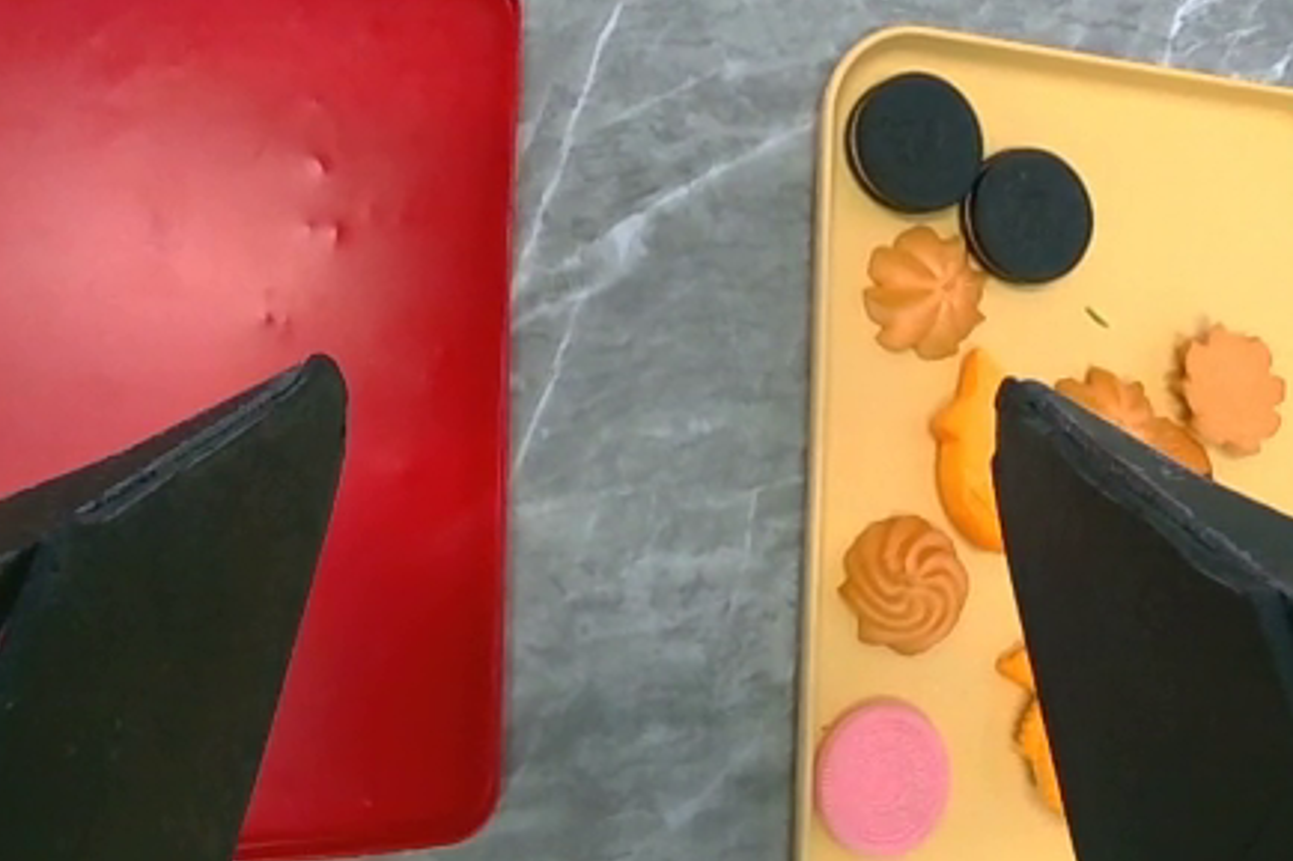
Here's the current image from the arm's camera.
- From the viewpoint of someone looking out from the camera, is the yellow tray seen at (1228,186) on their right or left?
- right
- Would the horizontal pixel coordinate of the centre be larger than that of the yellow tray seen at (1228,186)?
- no
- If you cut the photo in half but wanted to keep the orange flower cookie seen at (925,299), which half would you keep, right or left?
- right
